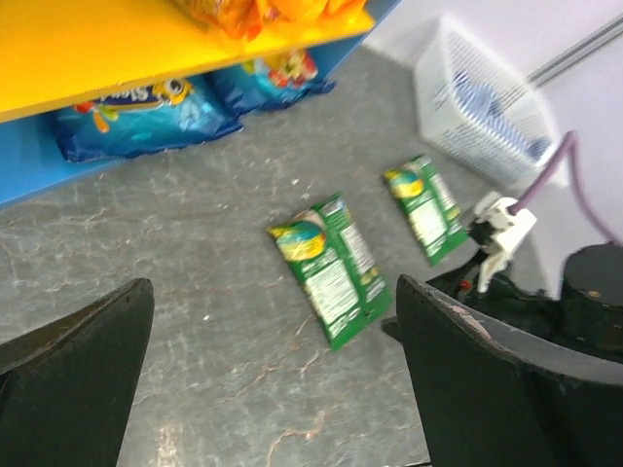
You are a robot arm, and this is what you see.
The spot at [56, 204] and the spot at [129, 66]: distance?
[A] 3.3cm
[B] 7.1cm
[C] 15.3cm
C
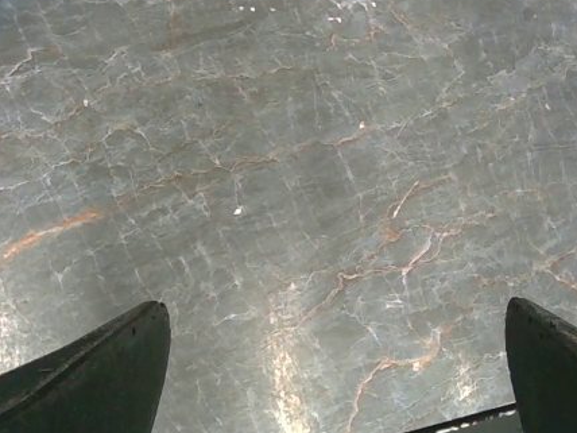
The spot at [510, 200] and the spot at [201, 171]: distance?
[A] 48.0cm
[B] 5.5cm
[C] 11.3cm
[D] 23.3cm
D
